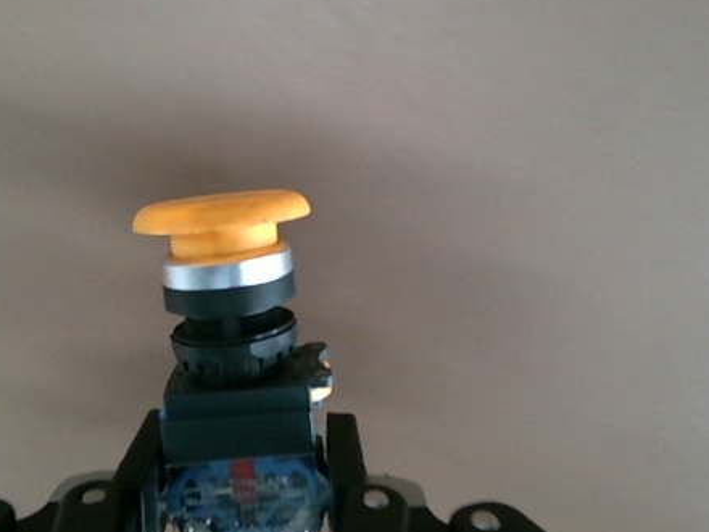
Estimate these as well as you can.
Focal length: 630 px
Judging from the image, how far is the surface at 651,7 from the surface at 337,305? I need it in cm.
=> 15.0
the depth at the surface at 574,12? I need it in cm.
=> 21.2
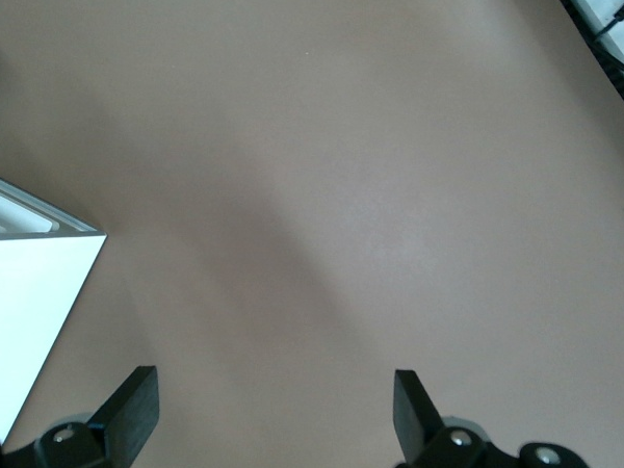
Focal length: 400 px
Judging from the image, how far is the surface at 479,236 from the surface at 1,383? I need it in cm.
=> 57.1
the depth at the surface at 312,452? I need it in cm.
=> 49.4
